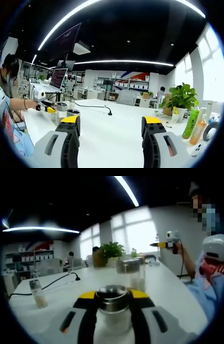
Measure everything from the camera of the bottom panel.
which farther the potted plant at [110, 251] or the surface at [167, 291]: the potted plant at [110, 251]
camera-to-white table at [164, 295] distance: 6.4in
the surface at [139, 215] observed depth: 88.8in
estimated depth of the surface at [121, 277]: 6.1in
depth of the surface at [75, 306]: 2.6in
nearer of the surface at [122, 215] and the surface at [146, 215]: the surface at [146, 215]
